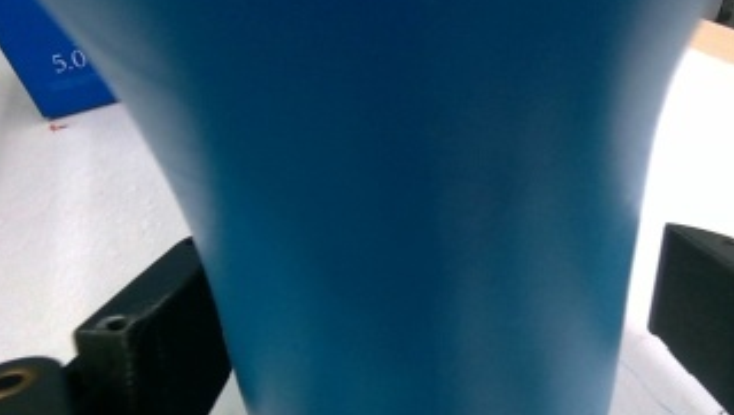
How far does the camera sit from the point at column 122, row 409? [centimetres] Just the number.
6.5

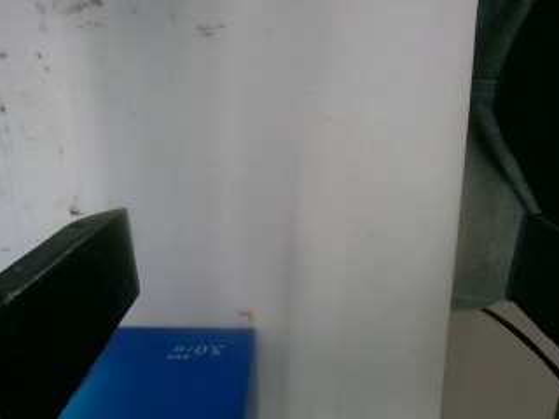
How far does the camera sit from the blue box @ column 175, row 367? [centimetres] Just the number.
22.7

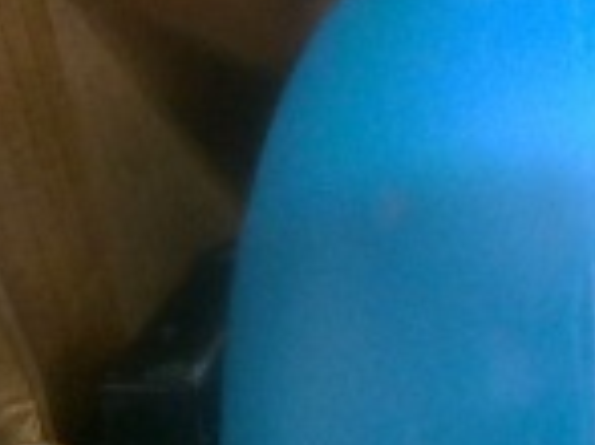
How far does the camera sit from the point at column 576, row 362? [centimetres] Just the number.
6.3

